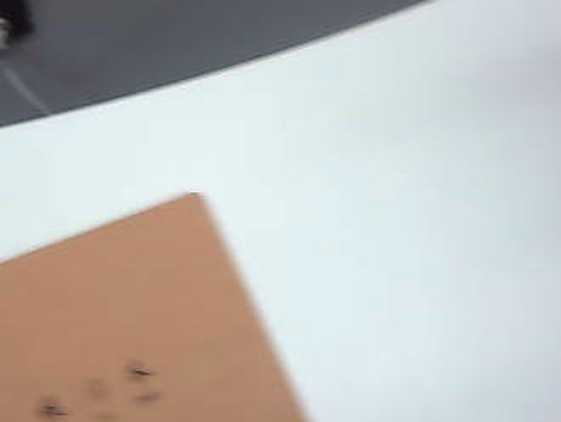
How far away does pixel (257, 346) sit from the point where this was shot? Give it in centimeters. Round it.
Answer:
39 centimeters
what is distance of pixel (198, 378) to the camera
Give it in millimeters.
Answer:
375 millimeters
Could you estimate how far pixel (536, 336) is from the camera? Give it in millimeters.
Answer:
410 millimeters
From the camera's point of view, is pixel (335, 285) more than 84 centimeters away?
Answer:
no
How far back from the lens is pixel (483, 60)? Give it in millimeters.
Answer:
481 millimeters
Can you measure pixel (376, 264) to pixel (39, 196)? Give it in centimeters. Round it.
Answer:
18 centimeters
